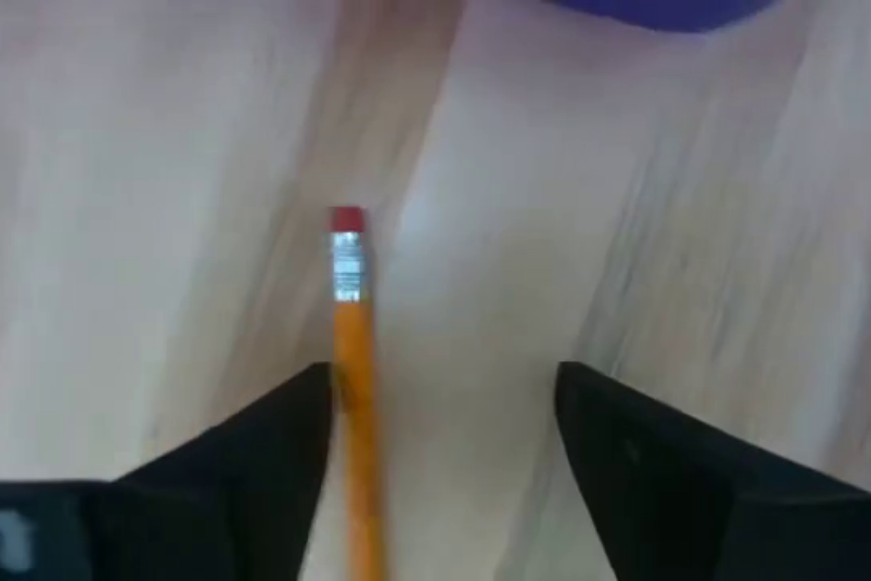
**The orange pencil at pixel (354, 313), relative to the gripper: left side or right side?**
The orange pencil at pixel (354, 313) is positioned to the gripper's left.

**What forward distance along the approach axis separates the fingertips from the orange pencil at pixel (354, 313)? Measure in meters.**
The gripper's remaining advance to be level with the orange pencil at pixel (354, 313) is 0.006 meters.

